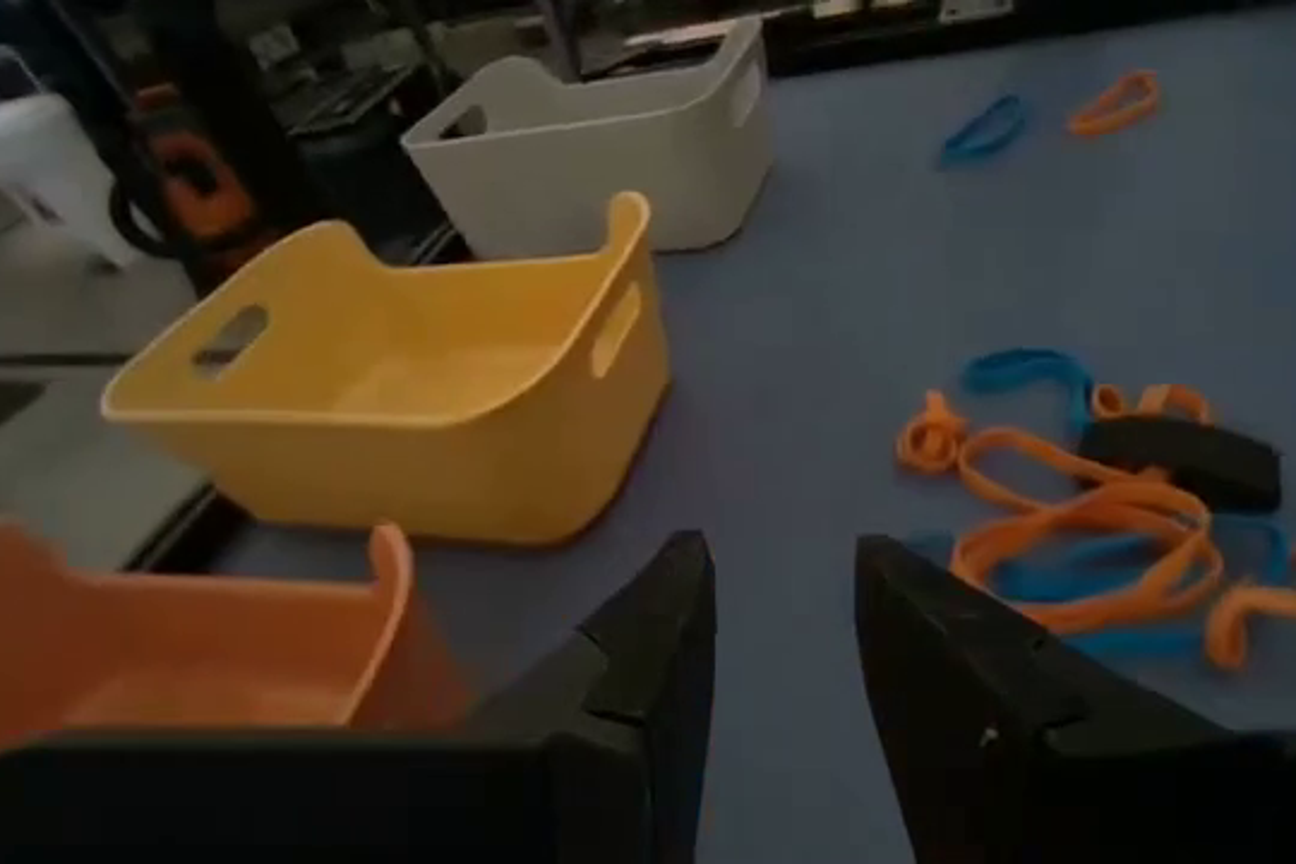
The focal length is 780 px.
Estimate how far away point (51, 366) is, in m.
2.51
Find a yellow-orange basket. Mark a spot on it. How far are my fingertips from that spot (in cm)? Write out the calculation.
Where the fingertips would meet: pixel (792, 575), depth ≈ 11.0 cm
Yellow-orange basket: pixel (406, 370), depth ≈ 40.5 cm
Forward = object depth - fingertip depth = 40.5 - 11.0 = 29.5 cm
Right of the fingertips ≈ -17.4 cm
Down from the fingertips ≈ -5.5 cm
Straight-line distance = sqrt(forward^2 + right^2 + down^2) = sqrt(29.5^2 + (-17.4)^2 + (-5.5)^2) = 34.7 cm
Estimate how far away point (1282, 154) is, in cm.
36.7
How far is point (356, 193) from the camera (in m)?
1.99
